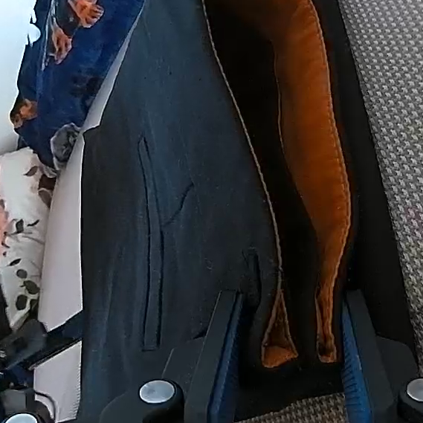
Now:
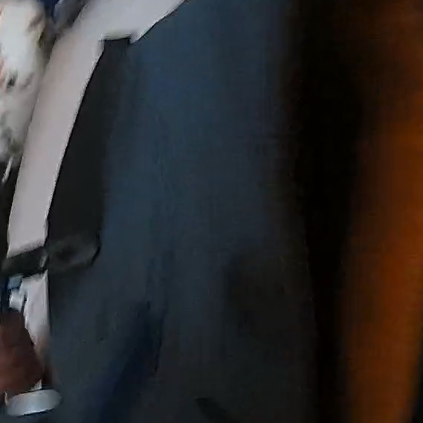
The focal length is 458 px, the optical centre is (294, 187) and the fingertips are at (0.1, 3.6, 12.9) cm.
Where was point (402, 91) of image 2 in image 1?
[288, 25]
